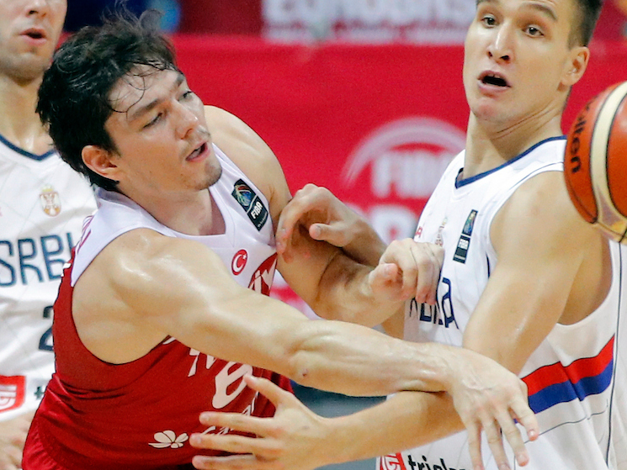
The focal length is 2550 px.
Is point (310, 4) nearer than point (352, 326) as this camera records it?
No

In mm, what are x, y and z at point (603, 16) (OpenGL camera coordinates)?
(1902, 1433, -16751)

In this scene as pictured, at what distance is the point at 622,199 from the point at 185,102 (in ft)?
4.47

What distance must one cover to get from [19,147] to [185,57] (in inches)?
151

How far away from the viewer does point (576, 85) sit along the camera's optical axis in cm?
1353

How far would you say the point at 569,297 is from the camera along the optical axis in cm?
716

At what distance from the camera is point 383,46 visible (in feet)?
44.7

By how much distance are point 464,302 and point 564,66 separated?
82 cm

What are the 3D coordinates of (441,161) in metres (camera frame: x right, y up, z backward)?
(0.68, 0.39, -13.52)

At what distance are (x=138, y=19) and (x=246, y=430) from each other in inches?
77.7

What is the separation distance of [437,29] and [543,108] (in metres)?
8.81

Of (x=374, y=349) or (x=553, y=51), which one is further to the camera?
(x=553, y=51)

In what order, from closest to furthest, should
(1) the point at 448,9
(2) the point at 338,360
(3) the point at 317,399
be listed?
(2) the point at 338,360
(3) the point at 317,399
(1) the point at 448,9

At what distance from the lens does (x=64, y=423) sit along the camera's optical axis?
7.59m

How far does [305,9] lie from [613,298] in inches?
381

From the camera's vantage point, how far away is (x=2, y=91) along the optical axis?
32.6 ft

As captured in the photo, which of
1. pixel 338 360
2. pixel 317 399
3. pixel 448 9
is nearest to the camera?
pixel 338 360

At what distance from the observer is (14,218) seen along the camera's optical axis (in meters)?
9.73

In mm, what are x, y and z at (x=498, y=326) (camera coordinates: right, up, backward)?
(484, -240, -6667)

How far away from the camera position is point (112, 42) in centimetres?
722

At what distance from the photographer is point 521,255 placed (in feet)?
22.4

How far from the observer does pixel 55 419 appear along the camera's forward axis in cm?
764

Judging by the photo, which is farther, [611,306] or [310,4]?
[310,4]
